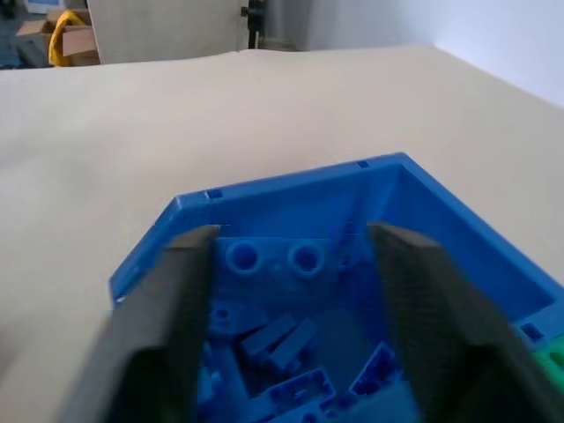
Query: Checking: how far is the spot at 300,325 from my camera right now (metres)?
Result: Around 0.185 metres.
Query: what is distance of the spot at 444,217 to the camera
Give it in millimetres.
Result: The depth is 192 millimetres.
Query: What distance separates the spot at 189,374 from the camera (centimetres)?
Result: Estimated at 7.3 centimetres.
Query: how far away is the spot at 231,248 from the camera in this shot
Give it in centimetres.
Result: It's 14.6 centimetres away.
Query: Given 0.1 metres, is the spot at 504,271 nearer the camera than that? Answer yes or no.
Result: no
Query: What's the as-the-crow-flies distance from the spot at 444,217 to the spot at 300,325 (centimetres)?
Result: ~9.9 centimetres
